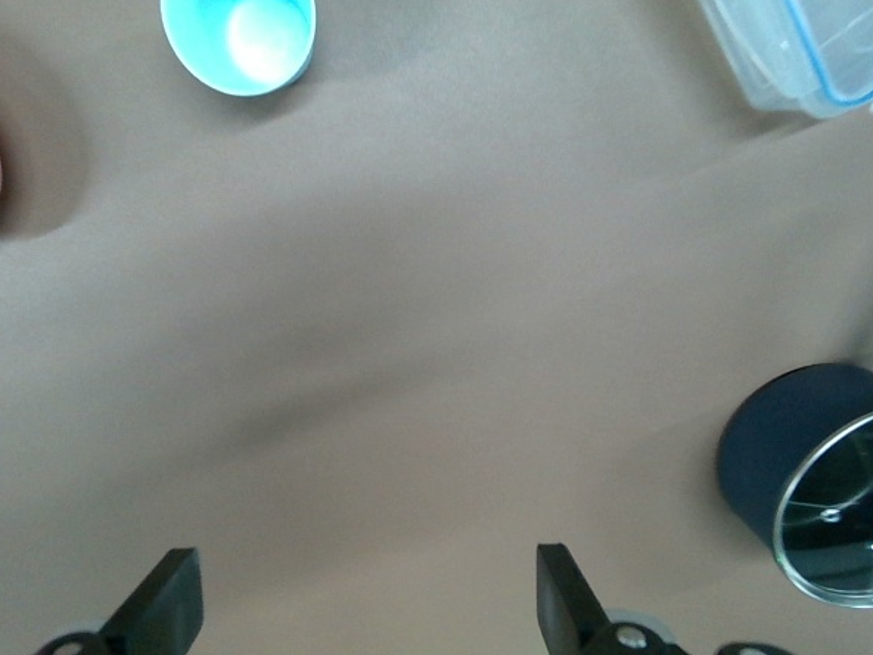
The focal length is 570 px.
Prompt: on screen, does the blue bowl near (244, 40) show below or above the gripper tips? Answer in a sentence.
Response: The blue bowl near (244, 40) appears above the gripper tips in the picture.

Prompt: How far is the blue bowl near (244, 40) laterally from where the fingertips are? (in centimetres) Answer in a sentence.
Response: The left-right offset of the blue bowl near (244, 40) with respect to the end effector is 9.0 cm left.

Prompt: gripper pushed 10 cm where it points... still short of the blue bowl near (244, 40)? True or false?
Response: True.

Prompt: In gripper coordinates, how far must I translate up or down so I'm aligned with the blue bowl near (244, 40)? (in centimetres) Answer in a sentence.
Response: The TCP, moving up or down in the end effector's frame to center on the blue bowl near (244, 40), needs to go 22.6 cm up.

